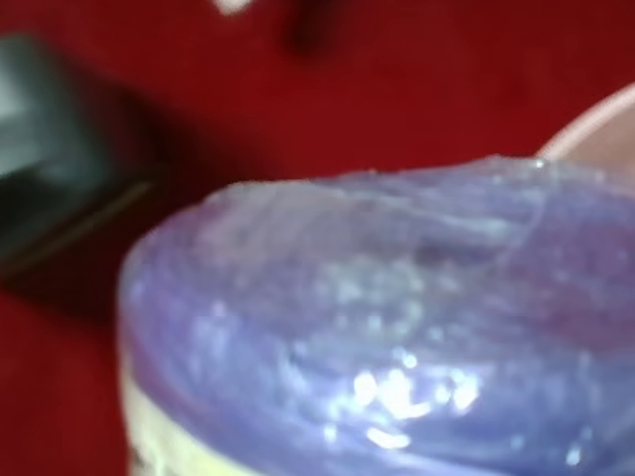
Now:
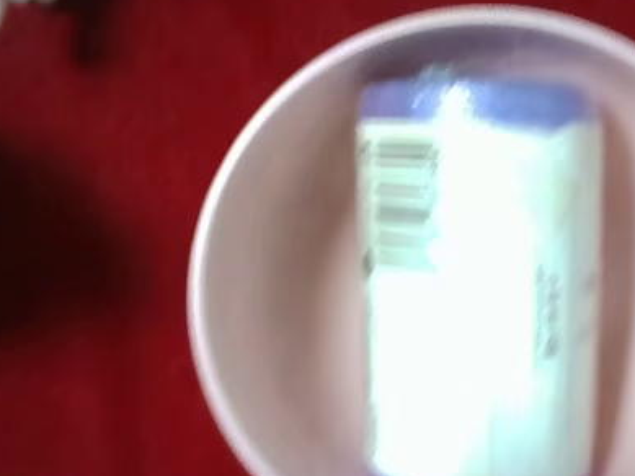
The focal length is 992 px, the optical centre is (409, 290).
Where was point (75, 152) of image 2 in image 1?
[274, 147]
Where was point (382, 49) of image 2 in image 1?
out of view
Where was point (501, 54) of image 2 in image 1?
out of view
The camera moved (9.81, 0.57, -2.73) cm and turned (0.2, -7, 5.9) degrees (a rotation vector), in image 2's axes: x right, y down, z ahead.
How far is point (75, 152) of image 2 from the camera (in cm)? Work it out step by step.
Same point in image 1: (274, 147)
Lens distortion: small
Corrected for the turn = (274, 147) rotated by (-0.2, 7, -5.9) degrees = (382, 160)
Disparity in x = 382 - 75 = 307 px
Pixels from centre = 382 - 409 = -27 px
Depth = (focal length * move right - pixels from centre * move ahead) / disparity = (992 * 9.81 - (-27) * (-2.73)) / 307 = (9731.52 - 73.71) / 307 = 9657.81 / 307 = 31.5 cm
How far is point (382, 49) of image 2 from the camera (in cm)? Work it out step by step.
Same point in image 1: out of view, so can't triangulate
Depth ~ 24.5 cm
